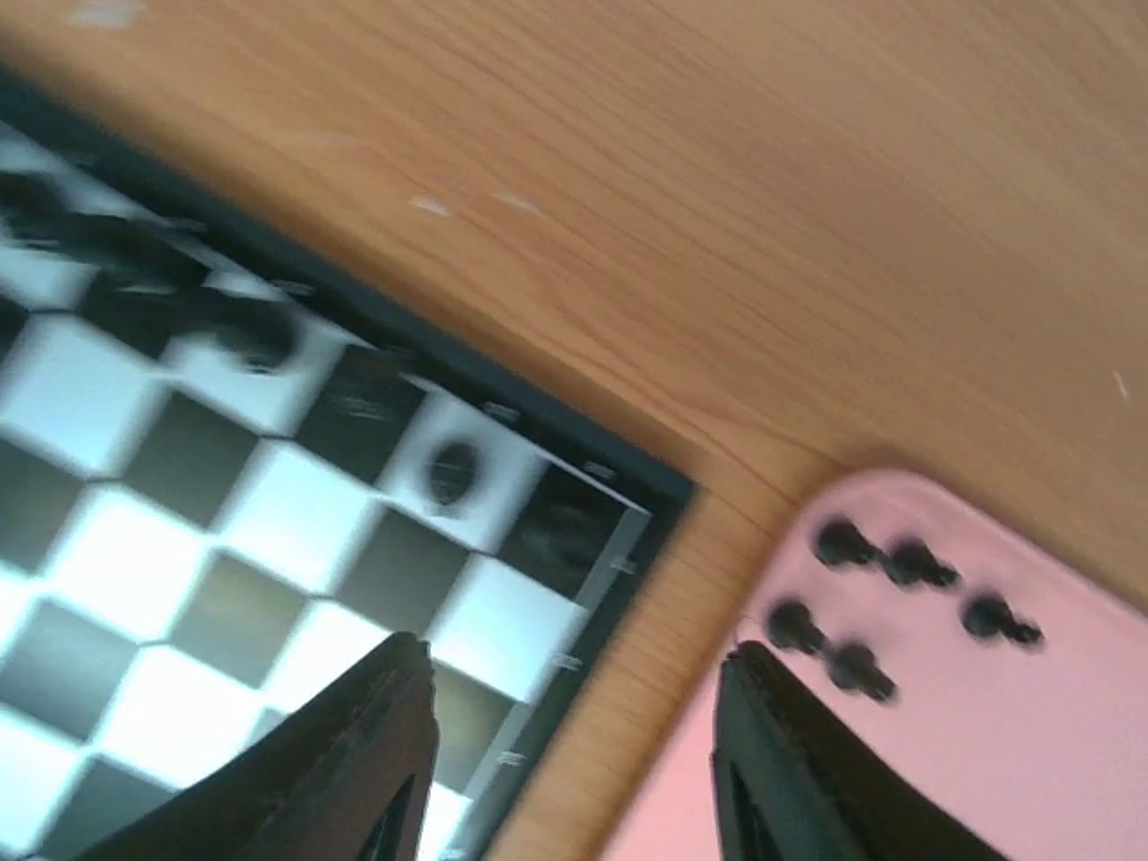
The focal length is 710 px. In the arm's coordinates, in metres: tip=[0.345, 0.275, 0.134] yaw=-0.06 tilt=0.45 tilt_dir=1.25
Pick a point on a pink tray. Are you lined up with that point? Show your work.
Pink tray: at (1026, 743)
Going straight down, the gripper lands at: (539, 548)
Gap right in the image ≈ 0.164 m
Gap up in the image ≈ -0.071 m
Image right, in the arm's axes = (cos(yaw), sin(yaw)) = (cos(-0.06), sin(-0.06)) = (0.998, -0.060)
Image up, in the arm's axes = (-sin(yaw), cos(yaw)) = (0.060, 0.998)
Move = gap right · image right + gap up · image up = 0.164 · (0.998, -0.060) + (-0.071) · (0.060, 0.998) = (0.159, -0.081) m
Goal = tip + move = (0.345, 0.275) + (0.159, -0.081) = (0.504, 0.194) m
Length of the move = √(0.159² + (-0.081)²) = 0.178 m
Lined up (within 0.02 m)? 0.178 ≥ 0.02, so no
